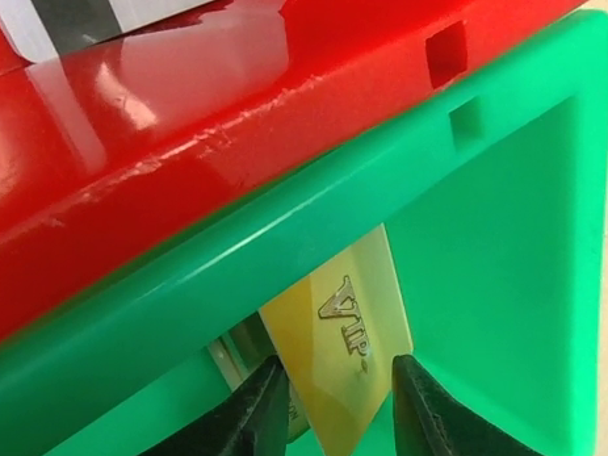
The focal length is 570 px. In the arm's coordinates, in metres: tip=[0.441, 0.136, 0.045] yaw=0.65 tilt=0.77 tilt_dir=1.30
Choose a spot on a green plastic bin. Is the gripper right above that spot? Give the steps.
Green plastic bin: at (112, 359)
Spot straight below the gripper: (339, 364)
Error right in the picture ≈ -0.061 m
Error up in the picture ≈ 0.039 m
Picture right, in the arm's axes = (cos(yaw), sin(yaw)) = (cos(0.65), sin(0.65)) = (0.796, 0.605)
Picture up, in the arm's axes = (-sin(yaw), cos(yaw)) = (-0.605, 0.796)
Move = error right × picture right + error up × picture up = -0.061 × (0.796, 0.605) + 0.039 × (-0.605, 0.796) = (-0.072, -0.006) m
Goal = tip + move = (0.441, 0.136) + (-0.072, -0.006) = (0.369, 0.130) m
Distance to move = √((-0.072)² + (-0.006)²) = 0.072 m
Lined up (within 0.02 m)? 0.072 ≥ 0.02, so no
